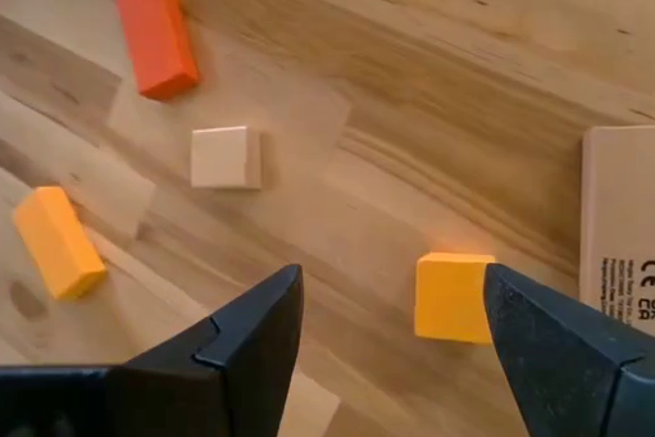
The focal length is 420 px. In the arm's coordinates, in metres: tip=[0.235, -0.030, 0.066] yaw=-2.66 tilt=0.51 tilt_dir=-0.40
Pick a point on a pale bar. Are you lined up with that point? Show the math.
Pale bar: at (632, 219)
Where the gripper would land: (438, 259)
Error right in the picture ≈ 0.071 m
Error up in the picture ≈ 0.016 m
Picture right, in the arm's axes = (cos(yaw), sin(yaw)) = (cos(-2.66), sin(-2.66)) = (-0.886, -0.463)
Picture up, in the arm's axes = (-sin(yaw), cos(yaw)) = (0.463, -0.886)
Move = error right · picture right + error up · picture up = 0.071 · (-0.886, -0.463) + 0.016 · (0.463, -0.886) = (-0.055, -0.047) m
Goal = tip + move = (0.235, -0.030) + (-0.055, -0.047) = (0.180, -0.077) m
Distance to move = √((-0.055)² + (-0.047)²) = 0.072 m
Lined up (within 0.02 m)? 0.072 ≥ 0.02, so no
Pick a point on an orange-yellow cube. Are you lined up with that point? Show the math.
Orange-yellow cube: at (454, 297)
Where the gripper would land: (438, 259)
Error right in the picture ≈ 0.006 m
Error up in the picture ≈ -0.016 m
Picture right, in the arm's axes = (cos(yaw), sin(yaw)) = (cos(-2.66), sin(-2.66)) = (-0.886, -0.463)
Picture up, in the arm's axes = (-sin(yaw), cos(yaw)) = (0.463, -0.886)
Move = error right · picture right + error up · picture up = 0.006 · (-0.886, -0.463) + (-0.016) · (0.463, -0.886) = (-0.013, 0.011) m
Goal = tip + move = (0.235, -0.030) + (-0.013, 0.011) = (0.222, -0.019) m
Distance to move = √((-0.013)² + 0.011²) = 0.017 m
Lined up (within 0.02 m)? 0.017 < 0.02, so yes
